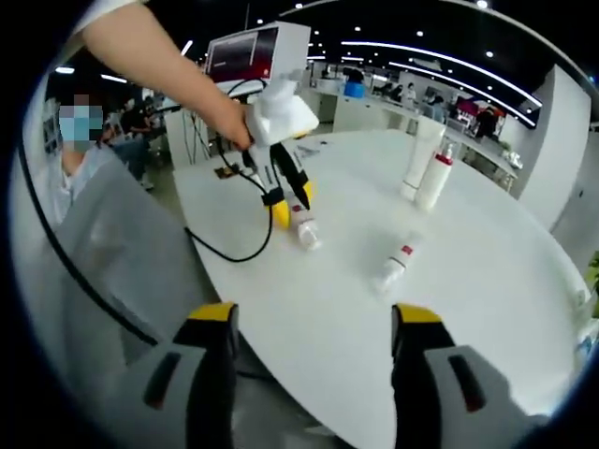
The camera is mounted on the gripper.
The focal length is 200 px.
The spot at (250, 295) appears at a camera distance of 8.2 in.
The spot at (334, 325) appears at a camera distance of 7.5 in.
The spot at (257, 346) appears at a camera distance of 6.4 in.
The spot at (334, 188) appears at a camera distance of 15.9 in.
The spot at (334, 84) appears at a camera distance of 113.3 in.
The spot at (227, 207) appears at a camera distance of 12.8 in.
